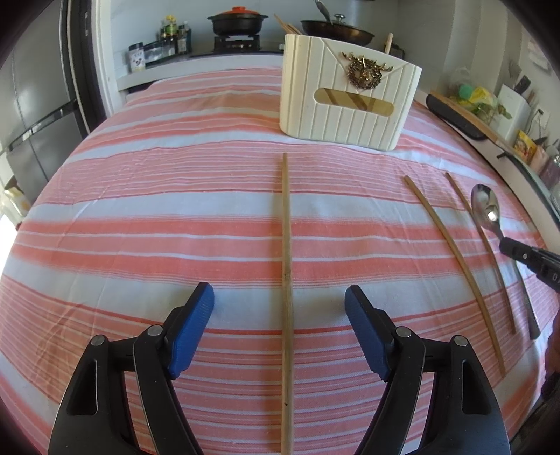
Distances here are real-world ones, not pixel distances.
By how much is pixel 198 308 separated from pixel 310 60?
0.224 meters

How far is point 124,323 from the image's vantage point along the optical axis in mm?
95

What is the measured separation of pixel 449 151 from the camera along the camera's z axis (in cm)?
28.6

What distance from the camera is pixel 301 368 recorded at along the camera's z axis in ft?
0.306

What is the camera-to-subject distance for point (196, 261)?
12.7 cm

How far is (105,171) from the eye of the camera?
18.2cm

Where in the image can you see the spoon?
(484, 205)

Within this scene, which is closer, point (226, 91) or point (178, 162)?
point (178, 162)

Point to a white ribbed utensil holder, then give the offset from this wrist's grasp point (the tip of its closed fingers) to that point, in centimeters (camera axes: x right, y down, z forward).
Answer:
[346, 102], offset (7.4, -17.4, 6.4)

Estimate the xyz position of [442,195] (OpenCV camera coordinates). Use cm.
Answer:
(19.1, -4.2, 19.6)

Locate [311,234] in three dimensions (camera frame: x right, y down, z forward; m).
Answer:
(0.023, 0.002, 0.147)

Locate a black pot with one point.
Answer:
(236, 21)

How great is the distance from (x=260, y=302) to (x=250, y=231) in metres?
0.050

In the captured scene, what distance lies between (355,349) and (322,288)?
4.1 cm

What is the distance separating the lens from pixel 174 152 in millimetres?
203

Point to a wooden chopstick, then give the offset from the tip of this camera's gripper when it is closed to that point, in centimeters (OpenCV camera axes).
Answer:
(286, 245), offset (0.6, -2.6, 1.0)

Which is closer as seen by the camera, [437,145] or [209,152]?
[209,152]

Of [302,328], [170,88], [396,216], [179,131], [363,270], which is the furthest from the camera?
[170,88]

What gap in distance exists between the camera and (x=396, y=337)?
0.066 m

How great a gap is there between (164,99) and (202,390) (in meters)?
0.463

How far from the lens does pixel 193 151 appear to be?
0.204 m
